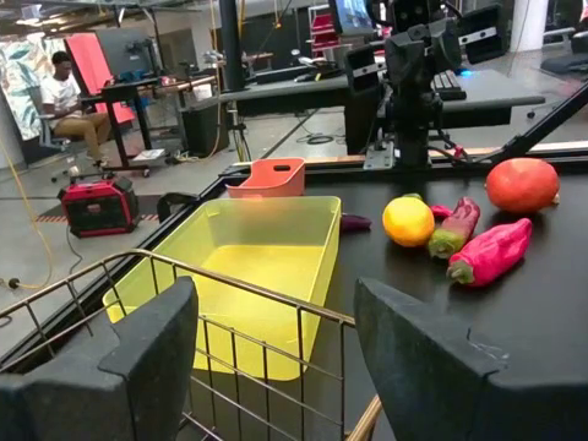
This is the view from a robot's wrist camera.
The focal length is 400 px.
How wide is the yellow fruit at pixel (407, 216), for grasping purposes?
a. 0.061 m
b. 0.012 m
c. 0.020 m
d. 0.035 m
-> a
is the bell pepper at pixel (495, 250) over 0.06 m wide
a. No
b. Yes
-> a
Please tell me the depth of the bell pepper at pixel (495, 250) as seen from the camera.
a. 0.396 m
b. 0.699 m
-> a
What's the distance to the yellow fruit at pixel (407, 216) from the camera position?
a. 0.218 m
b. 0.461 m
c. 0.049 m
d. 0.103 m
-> b
